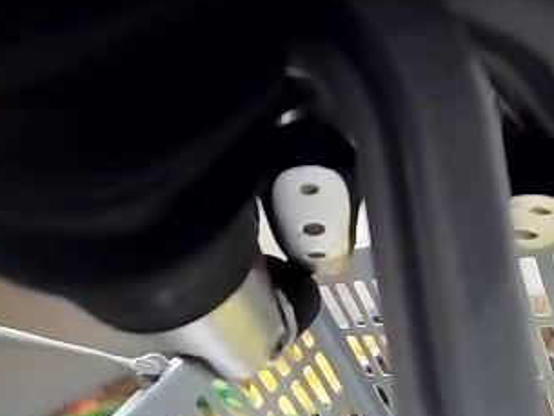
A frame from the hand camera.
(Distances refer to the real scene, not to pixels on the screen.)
The distance from the spot at pixel (544, 218) to the spot at pixel (316, 396) is 272 mm.
The distance from the spot at pixel (347, 200) to the spot at pixel (220, 149) is 28 mm.
The distance from the spot at pixel (344, 173) to the spot at pixel (398, 226) is 25 mm.
The camera sees the spot at pixel (347, 200) at a depth of 84 mm.
